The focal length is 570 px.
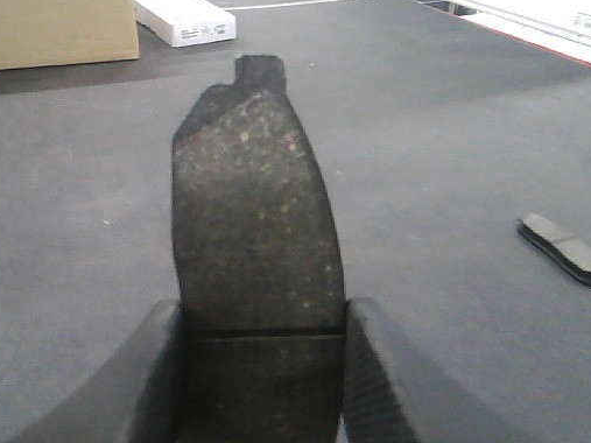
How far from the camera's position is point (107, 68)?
101.3cm

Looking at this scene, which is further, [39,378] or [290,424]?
[39,378]

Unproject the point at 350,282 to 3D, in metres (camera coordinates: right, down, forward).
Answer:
(0.049, 0.055, 0.523)

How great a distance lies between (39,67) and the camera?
1002 mm

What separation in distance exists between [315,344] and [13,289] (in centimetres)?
45.7

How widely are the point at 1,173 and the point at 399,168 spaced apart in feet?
1.580

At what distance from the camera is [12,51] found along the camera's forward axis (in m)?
0.970

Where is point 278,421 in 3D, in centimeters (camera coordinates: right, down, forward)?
(-0.4, 4.3, 12.6)

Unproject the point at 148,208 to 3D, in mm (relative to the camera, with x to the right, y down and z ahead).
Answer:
(-160, -14, 620)

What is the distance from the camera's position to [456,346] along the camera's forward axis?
465mm

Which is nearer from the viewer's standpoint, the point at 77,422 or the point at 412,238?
the point at 77,422

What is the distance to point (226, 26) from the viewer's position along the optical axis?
1.162m

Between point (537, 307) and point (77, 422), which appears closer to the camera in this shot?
point (77, 422)

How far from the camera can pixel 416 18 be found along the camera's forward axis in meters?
1.367

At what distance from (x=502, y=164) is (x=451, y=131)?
0.358 feet

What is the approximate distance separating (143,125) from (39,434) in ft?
2.522

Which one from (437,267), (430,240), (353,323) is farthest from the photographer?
(430,240)

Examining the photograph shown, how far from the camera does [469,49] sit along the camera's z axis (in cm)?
114.9

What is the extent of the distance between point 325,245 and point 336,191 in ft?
1.767

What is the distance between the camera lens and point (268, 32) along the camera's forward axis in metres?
1.248

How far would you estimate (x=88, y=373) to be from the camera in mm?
425

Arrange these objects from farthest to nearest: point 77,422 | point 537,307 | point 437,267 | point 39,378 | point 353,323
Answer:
point 437,267
point 537,307
point 39,378
point 353,323
point 77,422

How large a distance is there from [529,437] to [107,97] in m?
0.908
